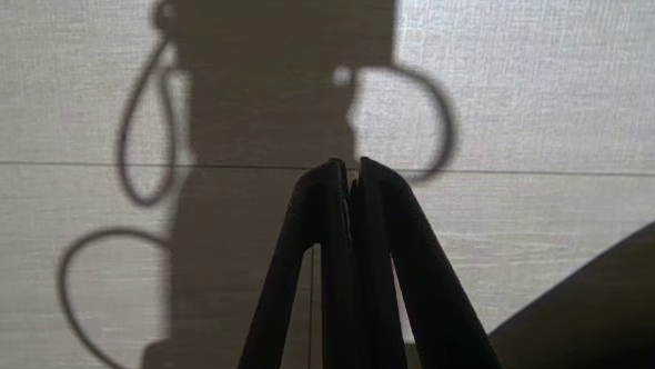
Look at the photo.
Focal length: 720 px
- Distance, the surface at [79, 116] to the surface at [91, 211]?
- Roughly 2.5 in in a straight line.
- the depth at the surface at [315, 33]?
- 16.7 in, roughly.
- Give an estimate of the distance between the surface at [315, 33] and the surface at [344, 129].
- Best guess: 2.4 in.
- What is the distance between the camera and the surface at [103, 255]?
- Depth: 18.5 in.
- In the actual world, the surface at [151, 137] is how far from the surface at [103, 255]?
- It comes to 3.6 in.
- Distance of the surface at [151, 137] from the lens?
- Roughly 17.4 in from the viewpoint.
